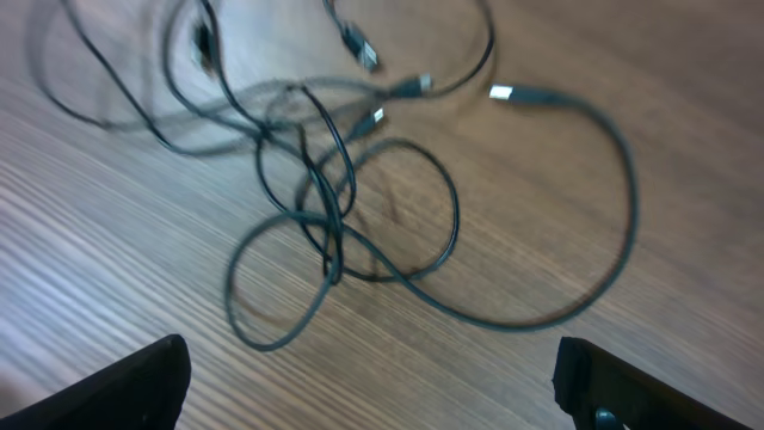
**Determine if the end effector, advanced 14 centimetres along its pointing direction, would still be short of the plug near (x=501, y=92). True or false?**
True.

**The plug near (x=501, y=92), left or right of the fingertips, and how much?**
3.2 inches right to line up with the plug near (x=501, y=92).

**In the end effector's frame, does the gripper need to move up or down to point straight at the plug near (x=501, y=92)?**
To aim directly at the plug near (x=501, y=92), the end effector must shift, in its own frame, up.

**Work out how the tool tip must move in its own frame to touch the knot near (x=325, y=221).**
Measured from the fingertips in the gripper's own frame, the knot near (x=325, y=221) lies 1.4 inches left, 1.6 inches down and 6.4 inches forward.

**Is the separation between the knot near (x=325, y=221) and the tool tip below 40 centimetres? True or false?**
True.

